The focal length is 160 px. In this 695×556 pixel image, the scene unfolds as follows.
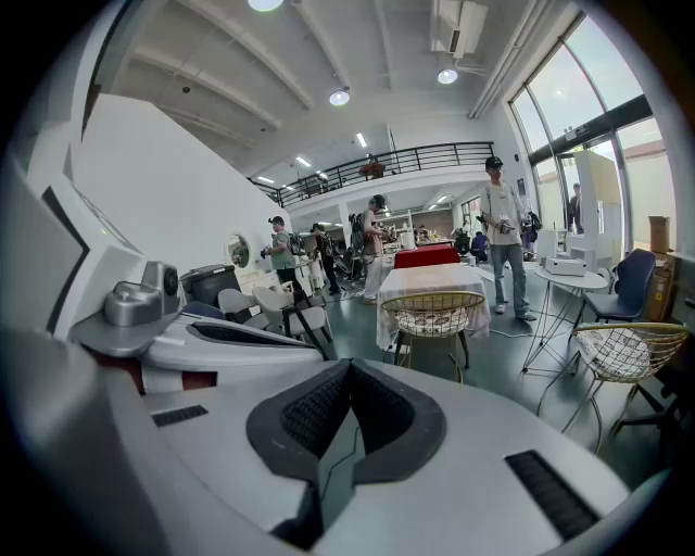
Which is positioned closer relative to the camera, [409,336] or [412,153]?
[409,336]

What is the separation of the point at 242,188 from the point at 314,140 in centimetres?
286.1

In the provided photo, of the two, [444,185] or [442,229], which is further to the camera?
[442,229]

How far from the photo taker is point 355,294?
121.18 inches

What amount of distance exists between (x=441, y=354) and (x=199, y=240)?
298.0 cm

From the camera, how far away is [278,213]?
3.824m

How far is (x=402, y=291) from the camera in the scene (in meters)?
0.951

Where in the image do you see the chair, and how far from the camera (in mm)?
(436,313), 939 mm

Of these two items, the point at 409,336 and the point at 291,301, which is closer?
the point at 409,336

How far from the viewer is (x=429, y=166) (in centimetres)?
405.9

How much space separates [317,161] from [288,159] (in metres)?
0.947

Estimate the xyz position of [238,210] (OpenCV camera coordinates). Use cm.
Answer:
(-199.1, -119.9, 247.1)

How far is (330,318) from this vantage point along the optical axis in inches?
88.44

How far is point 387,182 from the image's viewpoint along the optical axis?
14.005 ft

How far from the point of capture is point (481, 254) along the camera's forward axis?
361.4 cm

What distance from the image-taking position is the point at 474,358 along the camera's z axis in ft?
3.297

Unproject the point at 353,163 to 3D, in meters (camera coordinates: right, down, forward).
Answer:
(0.101, -3.660, 4.648)

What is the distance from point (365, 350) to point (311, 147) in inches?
215.13
